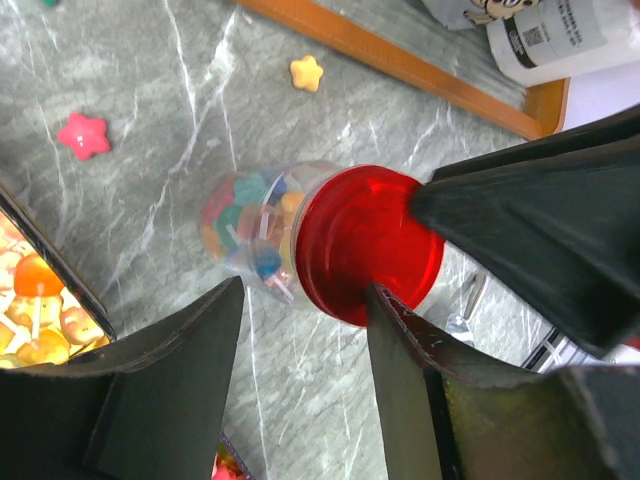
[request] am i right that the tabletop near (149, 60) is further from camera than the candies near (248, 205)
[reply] yes
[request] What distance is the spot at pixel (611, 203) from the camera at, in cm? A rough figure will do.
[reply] 11 cm
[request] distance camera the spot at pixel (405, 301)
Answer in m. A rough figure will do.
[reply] 0.16 m
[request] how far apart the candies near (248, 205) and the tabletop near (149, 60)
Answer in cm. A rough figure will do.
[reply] 11 cm
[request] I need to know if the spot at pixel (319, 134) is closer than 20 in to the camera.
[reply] yes
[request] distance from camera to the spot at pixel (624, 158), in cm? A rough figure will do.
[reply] 11 cm
